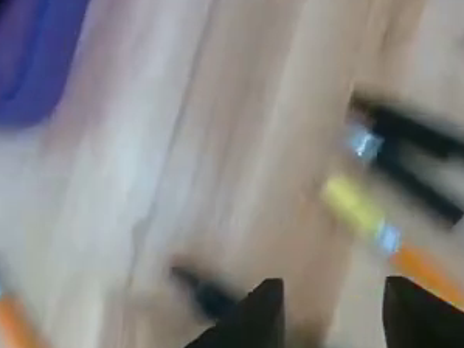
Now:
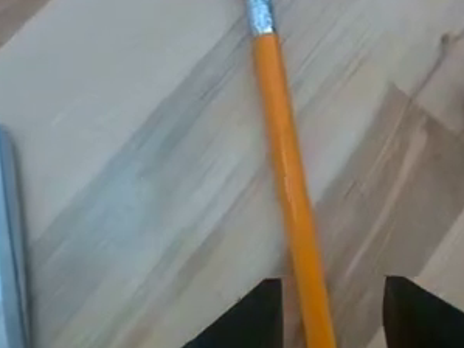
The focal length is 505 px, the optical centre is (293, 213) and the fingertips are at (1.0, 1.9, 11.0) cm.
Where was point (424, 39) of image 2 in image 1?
[118, 241]
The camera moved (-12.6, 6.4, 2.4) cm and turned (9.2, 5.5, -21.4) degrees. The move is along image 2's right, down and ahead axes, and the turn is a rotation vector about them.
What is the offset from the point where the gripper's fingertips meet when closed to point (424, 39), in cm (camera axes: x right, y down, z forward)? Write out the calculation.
In image 1: (118, 241)
Lens distortion: small
Without the rotation = (118, 241) rotated by (-9.2, -5.5, 21.4) degrees = (47, 245)
Disparity in x = 47 − 424 = -377 px
Pixels from centre = 47 − 293 = -246 px
Depth = (focal length × move right − pixels from centre × move ahead) / disparity = (505 × (-12.6) − (-246) × 2.4) / (-377) = (-6363 − (-590.4)) / (-377) = -5772.6 / (-377) = 15.3 cm
Right of the camera = (x − centre x) × depth / focal length = (424 − 293) × 15.3 / 505 = 4.0 cm
Down from the camera = (y − centre y) × depth / focal length = (39 − 213) × 15.3 / 505 = -5.3 cm
From the fingertips = (right, down, depth) − fingertips = (4.0, -5.3, 15.3) − (1.0, 1.9, 11.0) = (3.0, -7.2, 4.3) cm
Between the fingers? no
